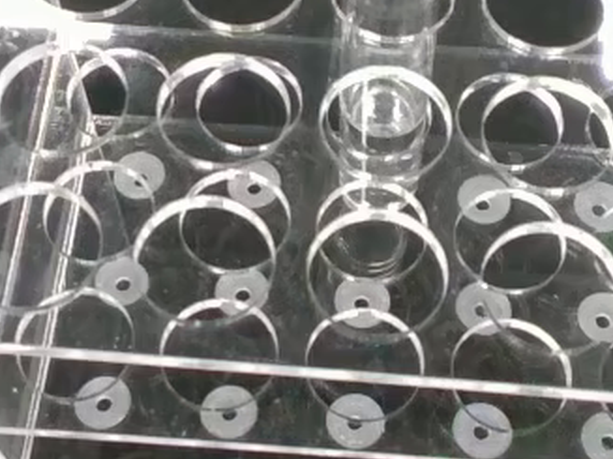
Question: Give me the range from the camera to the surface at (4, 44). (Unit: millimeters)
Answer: 174 mm.

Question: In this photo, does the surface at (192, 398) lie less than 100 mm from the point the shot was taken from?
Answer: No.

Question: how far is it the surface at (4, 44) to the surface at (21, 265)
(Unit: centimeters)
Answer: 3.5 cm.

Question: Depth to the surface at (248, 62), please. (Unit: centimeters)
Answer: 17.8 cm.

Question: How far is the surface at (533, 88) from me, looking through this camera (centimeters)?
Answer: 17.8 cm.

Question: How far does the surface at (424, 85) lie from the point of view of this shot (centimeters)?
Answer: 17.4 cm.

